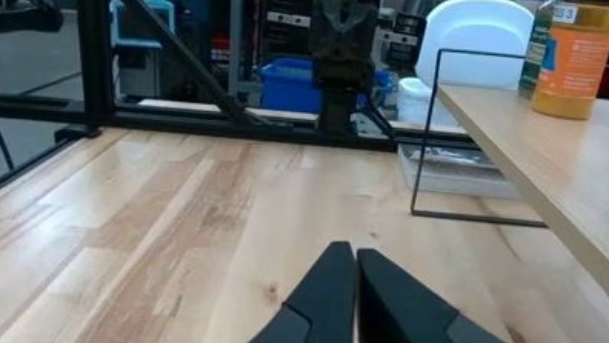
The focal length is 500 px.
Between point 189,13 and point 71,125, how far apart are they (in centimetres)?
196.5

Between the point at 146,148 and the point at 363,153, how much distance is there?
31.0cm

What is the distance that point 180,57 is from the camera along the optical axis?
28.76 inches

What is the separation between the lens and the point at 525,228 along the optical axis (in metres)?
0.547

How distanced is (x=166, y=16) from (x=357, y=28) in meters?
2.190

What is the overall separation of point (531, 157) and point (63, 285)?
1.153 feet

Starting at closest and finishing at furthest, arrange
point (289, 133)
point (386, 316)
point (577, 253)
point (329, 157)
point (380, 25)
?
point (386, 316)
point (577, 253)
point (380, 25)
point (329, 157)
point (289, 133)

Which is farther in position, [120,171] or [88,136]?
[88,136]

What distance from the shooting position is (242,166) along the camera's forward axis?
652mm

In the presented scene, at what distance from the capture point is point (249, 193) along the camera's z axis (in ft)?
1.906

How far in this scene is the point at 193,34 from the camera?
259.0 cm

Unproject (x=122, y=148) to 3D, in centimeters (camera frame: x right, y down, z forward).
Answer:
(-25.0, -3.2, 68.5)

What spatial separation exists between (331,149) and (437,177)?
18.0 centimetres

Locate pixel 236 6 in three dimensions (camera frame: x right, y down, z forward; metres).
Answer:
(-0.365, -0.877, 2.678)

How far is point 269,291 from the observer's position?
1.318ft

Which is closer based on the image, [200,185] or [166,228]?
[166,228]

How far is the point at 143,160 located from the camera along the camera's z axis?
25.56 inches

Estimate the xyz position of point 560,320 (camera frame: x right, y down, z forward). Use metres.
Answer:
(0.205, 0.119, 0.393)

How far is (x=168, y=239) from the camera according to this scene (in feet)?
1.538

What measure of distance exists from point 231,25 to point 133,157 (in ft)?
7.289

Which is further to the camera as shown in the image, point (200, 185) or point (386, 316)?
point (200, 185)

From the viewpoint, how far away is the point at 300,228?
0.508m

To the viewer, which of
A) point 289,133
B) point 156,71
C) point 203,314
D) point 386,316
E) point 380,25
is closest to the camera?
point 386,316
